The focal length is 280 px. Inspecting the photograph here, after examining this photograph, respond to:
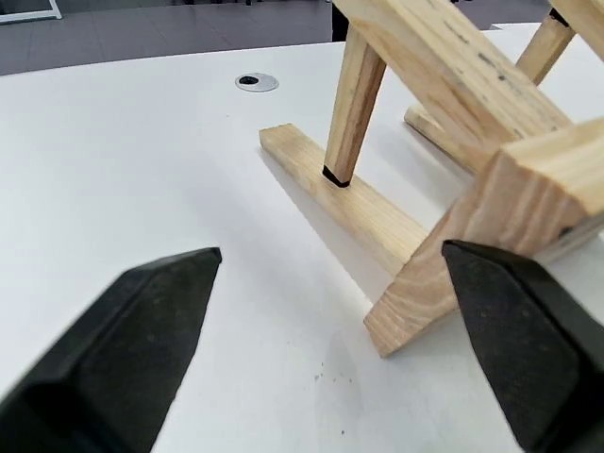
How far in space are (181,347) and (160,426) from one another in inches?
0.69

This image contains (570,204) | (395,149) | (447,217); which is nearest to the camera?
(570,204)

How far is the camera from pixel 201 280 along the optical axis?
0.088 metres

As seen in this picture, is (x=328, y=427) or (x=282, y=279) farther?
(x=282, y=279)

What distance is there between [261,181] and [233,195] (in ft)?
0.110

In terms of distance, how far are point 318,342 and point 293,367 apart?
0.074 ft

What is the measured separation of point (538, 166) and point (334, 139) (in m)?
0.164

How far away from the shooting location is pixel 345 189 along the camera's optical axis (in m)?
0.252

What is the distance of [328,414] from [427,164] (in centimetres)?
27.4

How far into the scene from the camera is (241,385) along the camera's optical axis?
0.164 m

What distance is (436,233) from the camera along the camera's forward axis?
0.106 m

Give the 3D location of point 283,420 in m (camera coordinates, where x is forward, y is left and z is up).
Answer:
(0.155, 0.017, -0.097)

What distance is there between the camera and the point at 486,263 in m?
0.073

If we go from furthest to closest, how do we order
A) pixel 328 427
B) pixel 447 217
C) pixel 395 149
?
1. pixel 395 149
2. pixel 328 427
3. pixel 447 217

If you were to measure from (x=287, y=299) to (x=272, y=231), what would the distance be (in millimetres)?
67

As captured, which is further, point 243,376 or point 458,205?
point 243,376

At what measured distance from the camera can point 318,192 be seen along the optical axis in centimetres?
25.3

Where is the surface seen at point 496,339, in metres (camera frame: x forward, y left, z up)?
(0.070, -0.044, -0.024)

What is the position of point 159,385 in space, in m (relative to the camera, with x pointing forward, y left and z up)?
(0.067, 0.036, -0.033)

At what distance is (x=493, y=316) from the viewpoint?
7.1cm

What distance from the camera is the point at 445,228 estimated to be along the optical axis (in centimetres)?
10.0

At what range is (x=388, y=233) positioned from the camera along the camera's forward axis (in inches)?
8.88
